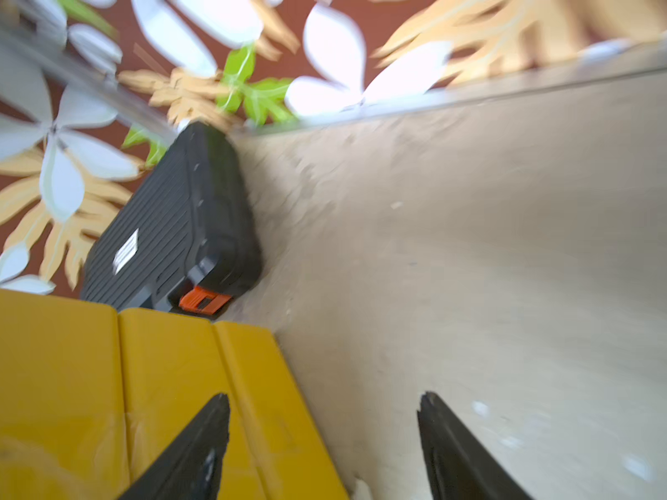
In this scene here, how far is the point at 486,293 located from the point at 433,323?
4.4 cm

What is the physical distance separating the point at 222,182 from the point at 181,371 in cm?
23.7

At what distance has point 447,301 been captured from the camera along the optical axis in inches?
8.82

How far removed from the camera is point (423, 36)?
261 millimetres

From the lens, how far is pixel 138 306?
0.353 meters

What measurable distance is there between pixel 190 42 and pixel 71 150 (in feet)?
1.120

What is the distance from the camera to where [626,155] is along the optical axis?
191 mm

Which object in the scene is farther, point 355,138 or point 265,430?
point 355,138

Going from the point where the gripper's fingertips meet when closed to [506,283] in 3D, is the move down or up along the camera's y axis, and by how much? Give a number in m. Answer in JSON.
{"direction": "up", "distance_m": 0.028}

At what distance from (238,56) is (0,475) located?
0.398m

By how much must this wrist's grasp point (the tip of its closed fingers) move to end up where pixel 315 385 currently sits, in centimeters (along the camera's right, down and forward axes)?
(-1.4, 6.9, 17.0)

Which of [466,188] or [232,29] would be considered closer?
[466,188]

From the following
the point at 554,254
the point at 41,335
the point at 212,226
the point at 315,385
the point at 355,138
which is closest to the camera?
the point at 41,335

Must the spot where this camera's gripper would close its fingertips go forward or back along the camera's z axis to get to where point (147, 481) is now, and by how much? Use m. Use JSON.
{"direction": "back", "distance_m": 0.036}

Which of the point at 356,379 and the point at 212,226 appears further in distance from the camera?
the point at 212,226

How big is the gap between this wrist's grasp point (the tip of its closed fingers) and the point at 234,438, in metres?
0.126

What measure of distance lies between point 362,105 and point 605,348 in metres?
0.320

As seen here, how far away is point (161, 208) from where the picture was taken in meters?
0.388

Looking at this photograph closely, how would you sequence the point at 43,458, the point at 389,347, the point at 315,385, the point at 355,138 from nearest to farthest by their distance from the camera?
the point at 43,458, the point at 389,347, the point at 315,385, the point at 355,138

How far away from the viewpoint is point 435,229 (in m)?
0.246

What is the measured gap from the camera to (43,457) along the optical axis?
112 mm

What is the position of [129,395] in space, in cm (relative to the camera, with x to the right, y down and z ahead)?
(-11.6, 7.7, 15.5)

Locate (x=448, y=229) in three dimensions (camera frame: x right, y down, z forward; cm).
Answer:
(9.6, -1.6, 24.0)

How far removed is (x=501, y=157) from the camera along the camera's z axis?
23.3 cm

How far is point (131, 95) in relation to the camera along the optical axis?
0.524 meters

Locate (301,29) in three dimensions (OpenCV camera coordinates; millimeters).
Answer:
(-34, -214, 289)

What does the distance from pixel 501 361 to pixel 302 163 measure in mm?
292
